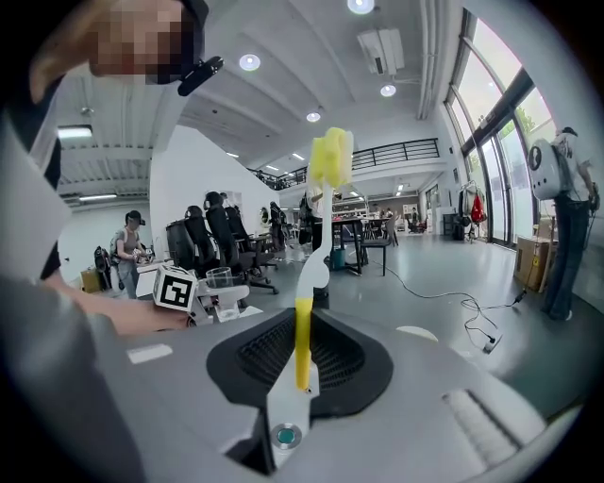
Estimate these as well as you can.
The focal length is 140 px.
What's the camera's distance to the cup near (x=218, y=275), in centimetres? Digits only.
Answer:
27.2
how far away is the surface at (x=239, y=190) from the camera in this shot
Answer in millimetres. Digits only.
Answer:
3763
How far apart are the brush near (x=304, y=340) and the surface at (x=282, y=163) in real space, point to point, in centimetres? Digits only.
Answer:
928.2
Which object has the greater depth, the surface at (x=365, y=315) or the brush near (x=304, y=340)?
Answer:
surface at (x=365, y=315)
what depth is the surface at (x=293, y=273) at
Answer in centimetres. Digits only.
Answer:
212.2
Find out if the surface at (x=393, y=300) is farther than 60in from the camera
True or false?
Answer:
false
